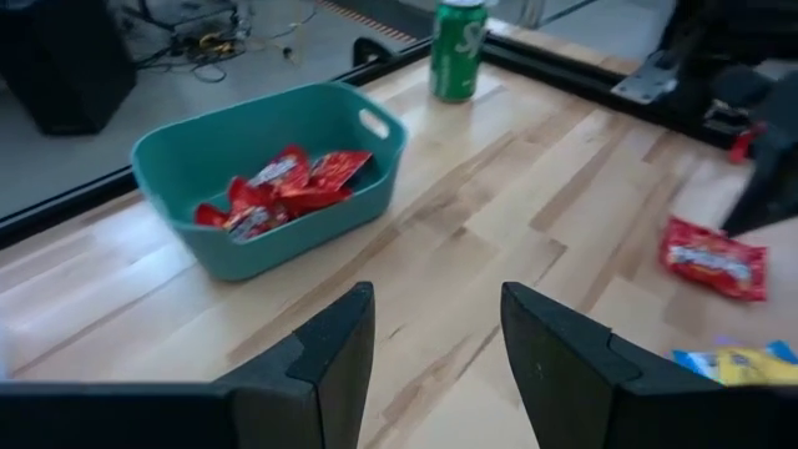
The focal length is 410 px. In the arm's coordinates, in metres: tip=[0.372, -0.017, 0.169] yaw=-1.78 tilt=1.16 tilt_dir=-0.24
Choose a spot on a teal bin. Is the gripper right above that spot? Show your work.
Teal bin: pixel (269, 175)
Going straight down, the gripper lands: below the image
Error right in the image ≈ -0.125 m
Error up in the image ≈ 0.243 m
Image right, in the arm's axes = (cos(yaw), sin(yaw)) = (cos(-1.78), sin(-1.78)) = (-0.208, -0.978)
Image up, in the arm's axes = (-sin(yaw), cos(yaw)) = (0.978, -0.208)
Move = error right * image right + error up * image up = -0.125 * (-0.208, -0.978) + 0.243 * (0.978, -0.208) = (0.264, 0.072) m
Target = tip + move = (0.372, -0.017) + (0.264, 0.072) = (0.636, 0.055) m
Distance to move = sqrt(0.264^2 + 0.072^2) = 0.274 m
Lined up (within 0.02 m)? 0.274 >= 0.02, so no
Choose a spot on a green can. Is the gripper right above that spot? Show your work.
Green can: pixel (459, 48)
Going straight down, the gripper lands: below the image
Error right in the image ≈ 0.065 m
Error up in the image ≈ 0.436 m
Image right, in the arm's axes = (cos(yaw), sin(yaw)) = (cos(-1.78), sin(-1.78)) = (-0.208, -0.978)
Image up, in the arm's axes = (-sin(yaw), cos(yaw)) = (0.978, -0.208)
Move = error right * image right + error up * image up = 0.065 * (-0.208, -0.978) + 0.436 * (0.978, -0.208) = (0.413, -0.154) m
Target = tip + move = (0.372, -0.017) + (0.413, -0.154) = (0.785, -0.171) m
Distance to move = sqrt(0.413^2 + (-0.154)^2) = 0.441 m
Lined up (within 0.02 m)? 0.441 >= 0.02, so no
